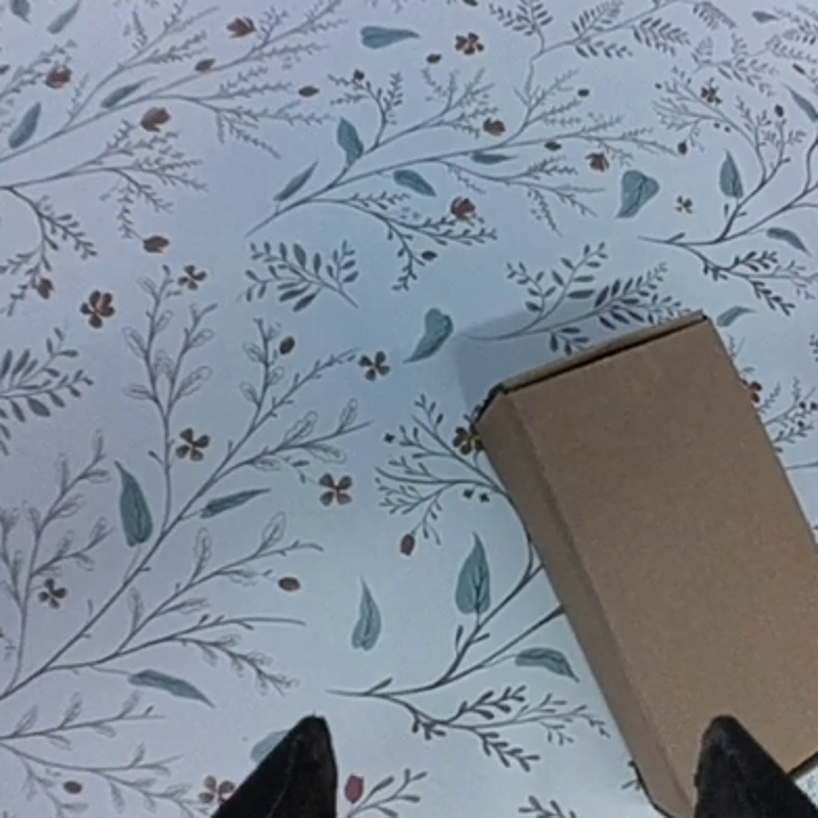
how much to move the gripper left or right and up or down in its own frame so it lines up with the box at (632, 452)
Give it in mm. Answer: right by 40 millimetres, then down by 38 millimetres
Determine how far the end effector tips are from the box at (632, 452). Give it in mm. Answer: 164 millimetres
